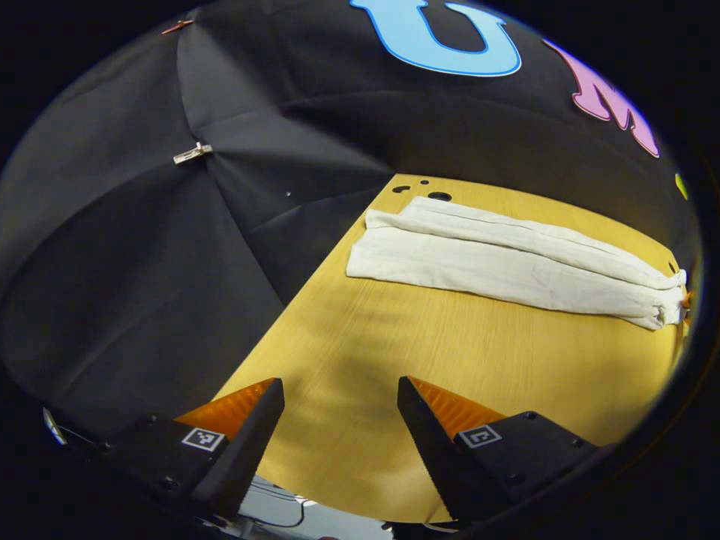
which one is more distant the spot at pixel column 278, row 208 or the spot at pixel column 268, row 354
spot at pixel column 278, row 208
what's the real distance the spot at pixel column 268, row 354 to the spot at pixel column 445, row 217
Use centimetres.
39.6
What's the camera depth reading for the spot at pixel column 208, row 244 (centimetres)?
53.8
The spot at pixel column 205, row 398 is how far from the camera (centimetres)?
56.0
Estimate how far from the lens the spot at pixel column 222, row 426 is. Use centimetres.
7.1
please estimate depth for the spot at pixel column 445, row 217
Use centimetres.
43.0
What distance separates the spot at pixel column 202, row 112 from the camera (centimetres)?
37.1
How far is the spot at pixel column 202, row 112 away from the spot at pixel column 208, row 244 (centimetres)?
41.1
